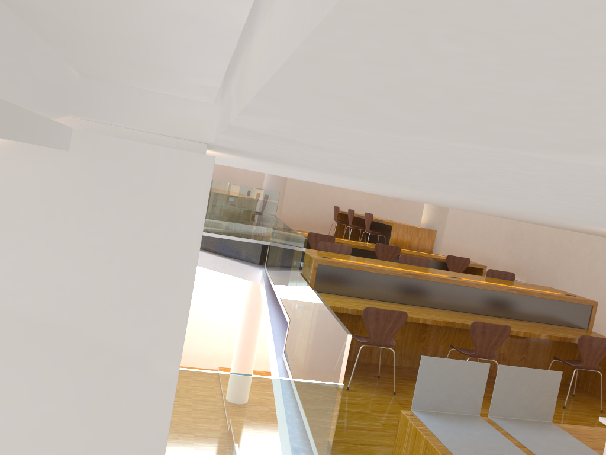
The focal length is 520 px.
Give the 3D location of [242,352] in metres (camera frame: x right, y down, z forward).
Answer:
(-1.13, 2.35, 9.88)

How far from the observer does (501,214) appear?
2.49 m

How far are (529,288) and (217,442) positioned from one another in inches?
166

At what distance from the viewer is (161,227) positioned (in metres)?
1.23

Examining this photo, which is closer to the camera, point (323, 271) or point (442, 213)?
point (323, 271)

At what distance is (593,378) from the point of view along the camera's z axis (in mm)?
5391

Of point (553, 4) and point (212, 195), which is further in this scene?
point (212, 195)

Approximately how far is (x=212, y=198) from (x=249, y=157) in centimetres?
623

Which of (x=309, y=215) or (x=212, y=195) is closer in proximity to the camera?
(x=212, y=195)

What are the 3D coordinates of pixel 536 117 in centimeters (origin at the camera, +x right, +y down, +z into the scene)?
(16, -8, 36)

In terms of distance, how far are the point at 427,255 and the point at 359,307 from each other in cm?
361

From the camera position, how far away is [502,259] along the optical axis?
9.69 meters

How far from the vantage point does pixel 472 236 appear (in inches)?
424

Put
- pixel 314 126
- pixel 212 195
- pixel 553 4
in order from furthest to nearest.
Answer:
pixel 212 195 > pixel 314 126 > pixel 553 4

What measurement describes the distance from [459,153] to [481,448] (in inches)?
101

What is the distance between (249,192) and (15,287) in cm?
665

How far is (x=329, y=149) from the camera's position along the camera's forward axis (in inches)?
33.4

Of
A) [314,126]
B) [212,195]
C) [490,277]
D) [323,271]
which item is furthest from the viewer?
[212,195]

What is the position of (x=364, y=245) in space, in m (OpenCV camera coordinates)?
(0.89, 0.26, 7.60)

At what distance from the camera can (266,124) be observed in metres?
0.67

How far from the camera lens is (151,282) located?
124 centimetres

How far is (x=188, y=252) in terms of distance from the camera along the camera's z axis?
1.25 metres

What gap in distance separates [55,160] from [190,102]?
1.07 feet
